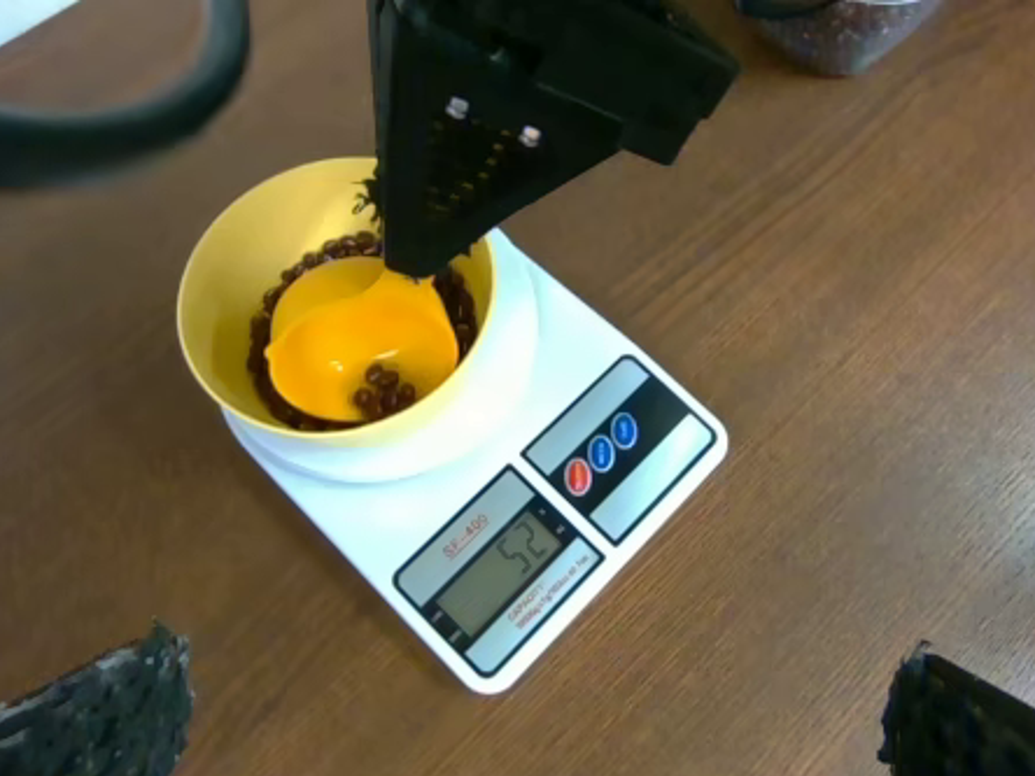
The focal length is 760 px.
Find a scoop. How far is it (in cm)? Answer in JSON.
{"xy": [343, 329], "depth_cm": 26.2}
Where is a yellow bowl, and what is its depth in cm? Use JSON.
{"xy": [292, 213], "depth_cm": 31.2}
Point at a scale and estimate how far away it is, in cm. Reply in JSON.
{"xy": [488, 544], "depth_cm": 30.8}
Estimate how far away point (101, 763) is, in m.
0.08
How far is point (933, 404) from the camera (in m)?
0.35
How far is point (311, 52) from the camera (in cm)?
44.8
